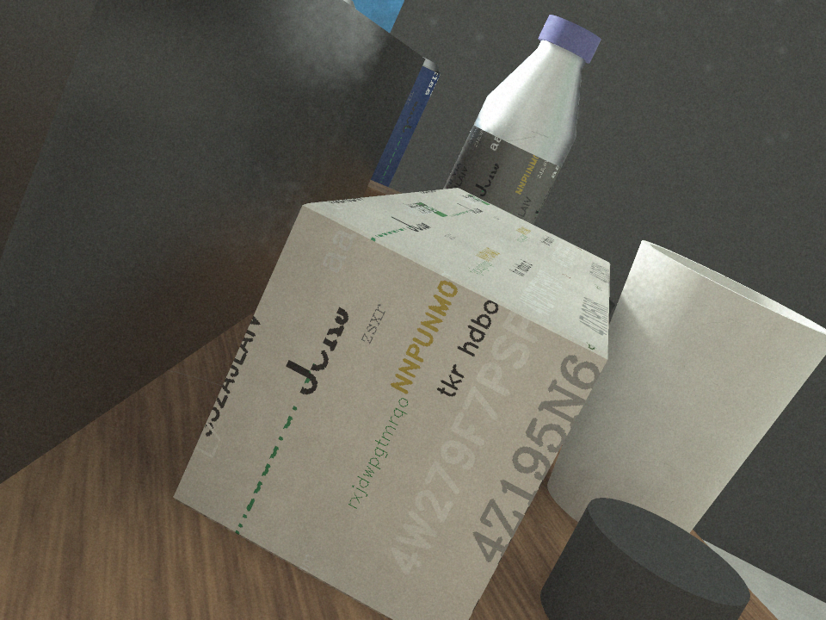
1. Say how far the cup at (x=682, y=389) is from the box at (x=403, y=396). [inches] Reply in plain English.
Close to 5 inches.
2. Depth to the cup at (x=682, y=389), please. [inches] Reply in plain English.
Estimated at 12 inches.
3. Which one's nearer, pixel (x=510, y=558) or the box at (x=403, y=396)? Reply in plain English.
The box at (x=403, y=396) is closer.
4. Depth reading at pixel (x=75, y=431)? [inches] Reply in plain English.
That's 9 inches.
